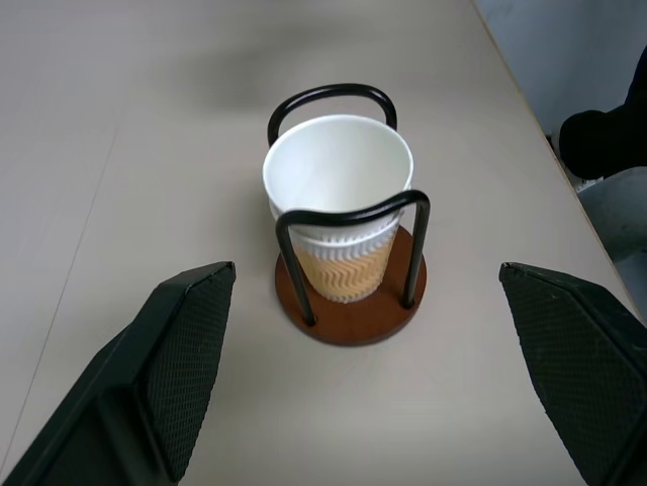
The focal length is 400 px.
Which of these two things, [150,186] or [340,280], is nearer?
[340,280]

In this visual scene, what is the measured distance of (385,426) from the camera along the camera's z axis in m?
0.218

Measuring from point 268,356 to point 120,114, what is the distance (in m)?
0.289

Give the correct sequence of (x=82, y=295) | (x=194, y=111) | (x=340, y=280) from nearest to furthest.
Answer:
1. (x=340, y=280)
2. (x=82, y=295)
3. (x=194, y=111)

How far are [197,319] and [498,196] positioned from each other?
271 mm

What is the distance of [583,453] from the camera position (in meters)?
0.071

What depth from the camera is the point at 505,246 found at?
271 mm

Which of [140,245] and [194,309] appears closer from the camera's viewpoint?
[194,309]

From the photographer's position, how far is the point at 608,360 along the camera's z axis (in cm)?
6.4

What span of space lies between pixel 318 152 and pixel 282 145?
0.026m

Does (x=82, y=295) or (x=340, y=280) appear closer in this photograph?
(x=340, y=280)

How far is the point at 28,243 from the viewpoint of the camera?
30.8 cm

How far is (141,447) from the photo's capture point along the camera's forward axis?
0.062 metres

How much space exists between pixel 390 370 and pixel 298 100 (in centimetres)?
15.9

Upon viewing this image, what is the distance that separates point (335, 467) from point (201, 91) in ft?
1.130

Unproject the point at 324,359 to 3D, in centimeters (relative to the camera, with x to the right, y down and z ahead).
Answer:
(0.0, 6.9, 23.9)

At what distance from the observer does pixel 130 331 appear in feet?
0.219

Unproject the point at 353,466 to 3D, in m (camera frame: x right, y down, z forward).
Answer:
(0.016, 0.120, 0.213)

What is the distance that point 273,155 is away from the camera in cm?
19.7

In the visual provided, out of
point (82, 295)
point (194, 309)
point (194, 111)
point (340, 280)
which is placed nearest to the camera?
point (194, 309)

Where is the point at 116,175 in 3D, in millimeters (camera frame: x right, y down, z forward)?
(-178, -60, 337)

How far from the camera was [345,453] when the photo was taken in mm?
215

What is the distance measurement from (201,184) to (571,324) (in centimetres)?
29.4
